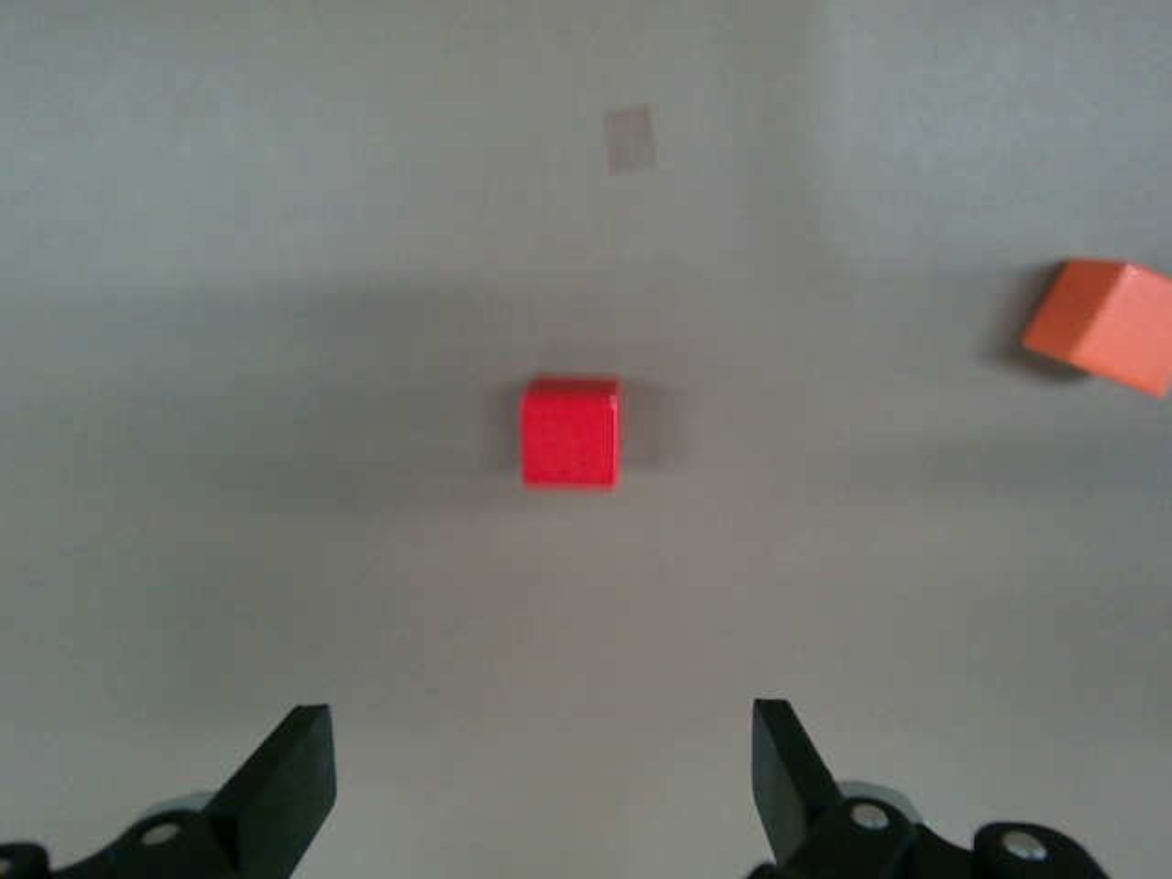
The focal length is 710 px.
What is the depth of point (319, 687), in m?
0.475
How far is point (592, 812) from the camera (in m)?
0.497
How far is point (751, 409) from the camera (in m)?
0.398
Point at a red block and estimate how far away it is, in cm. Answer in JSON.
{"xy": [568, 433], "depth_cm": 36.0}
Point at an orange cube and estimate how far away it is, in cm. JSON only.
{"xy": [1101, 325], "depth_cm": 33.0}
